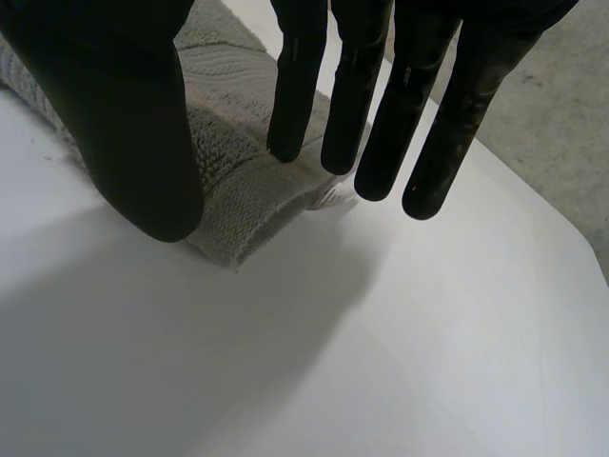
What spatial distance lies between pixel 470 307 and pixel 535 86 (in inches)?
18.94

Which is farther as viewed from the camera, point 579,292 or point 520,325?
point 579,292

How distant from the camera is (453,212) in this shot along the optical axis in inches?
11.62

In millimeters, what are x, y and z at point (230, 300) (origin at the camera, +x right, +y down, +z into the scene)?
(-24, 25, 127)

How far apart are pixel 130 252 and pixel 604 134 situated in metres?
0.647

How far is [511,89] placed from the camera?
1.829ft

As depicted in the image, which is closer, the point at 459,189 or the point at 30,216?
the point at 30,216

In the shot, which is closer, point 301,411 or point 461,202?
point 301,411

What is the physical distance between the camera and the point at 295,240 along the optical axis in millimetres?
168

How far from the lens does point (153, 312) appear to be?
10.9cm

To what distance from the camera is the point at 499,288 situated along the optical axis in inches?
9.88

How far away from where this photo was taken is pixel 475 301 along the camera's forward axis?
0.220m

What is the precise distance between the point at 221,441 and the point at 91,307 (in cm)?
5.0

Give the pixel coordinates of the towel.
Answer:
(238, 182)

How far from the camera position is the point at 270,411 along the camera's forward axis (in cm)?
10.9

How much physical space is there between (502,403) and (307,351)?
0.108 meters

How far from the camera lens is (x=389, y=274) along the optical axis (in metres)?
0.190

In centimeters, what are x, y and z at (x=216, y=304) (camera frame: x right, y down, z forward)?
(-2.8, 2.6, 12.3)
